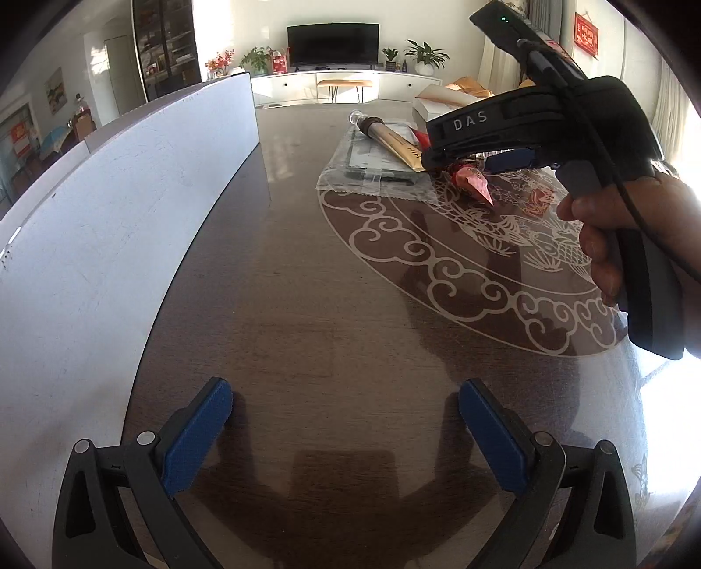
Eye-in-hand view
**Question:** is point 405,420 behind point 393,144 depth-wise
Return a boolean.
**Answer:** false

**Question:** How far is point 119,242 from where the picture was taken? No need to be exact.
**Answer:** Depth: 0.10 m.

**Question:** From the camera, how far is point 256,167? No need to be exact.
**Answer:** Depth: 0.25 m.

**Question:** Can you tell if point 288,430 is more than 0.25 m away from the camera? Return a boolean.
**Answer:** false

